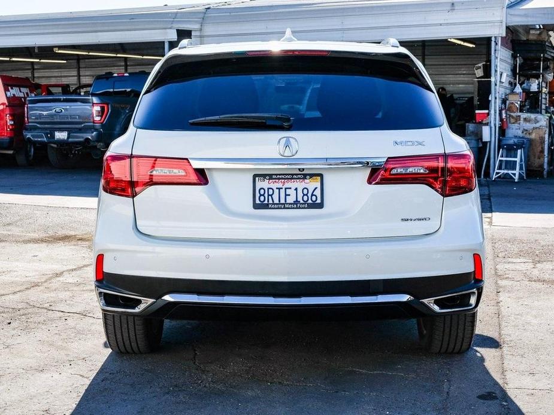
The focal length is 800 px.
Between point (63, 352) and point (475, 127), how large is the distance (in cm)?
1285

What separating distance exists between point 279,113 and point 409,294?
1123mm

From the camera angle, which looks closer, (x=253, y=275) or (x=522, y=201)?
(x=253, y=275)

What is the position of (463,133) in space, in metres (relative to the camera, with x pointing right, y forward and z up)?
(4.85, 20.78, 1.94)

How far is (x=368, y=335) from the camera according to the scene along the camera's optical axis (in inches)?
204

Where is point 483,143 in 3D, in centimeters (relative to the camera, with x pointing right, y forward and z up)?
(418, 1623, 131)

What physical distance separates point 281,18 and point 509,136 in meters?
5.29

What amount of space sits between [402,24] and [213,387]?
42.5 feet

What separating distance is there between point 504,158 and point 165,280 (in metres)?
12.4

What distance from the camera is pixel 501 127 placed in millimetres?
16125

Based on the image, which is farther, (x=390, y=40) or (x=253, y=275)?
(x=390, y=40)

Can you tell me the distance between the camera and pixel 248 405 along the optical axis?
3.94m

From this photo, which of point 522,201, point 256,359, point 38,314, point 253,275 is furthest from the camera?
point 522,201

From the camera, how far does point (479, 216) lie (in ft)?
13.7

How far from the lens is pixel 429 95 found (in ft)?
14.1

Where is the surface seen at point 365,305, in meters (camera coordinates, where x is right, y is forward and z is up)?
(0.43, 3.92, -0.48)

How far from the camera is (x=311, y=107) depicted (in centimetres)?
412

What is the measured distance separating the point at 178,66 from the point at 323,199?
3.90 ft

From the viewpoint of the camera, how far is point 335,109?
413 centimetres

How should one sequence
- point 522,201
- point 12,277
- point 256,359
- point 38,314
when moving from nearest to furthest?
point 256,359 → point 38,314 → point 12,277 → point 522,201

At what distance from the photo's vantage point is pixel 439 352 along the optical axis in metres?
4.71

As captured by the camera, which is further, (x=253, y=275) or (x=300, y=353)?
(x=300, y=353)

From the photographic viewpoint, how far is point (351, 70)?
4.36 m
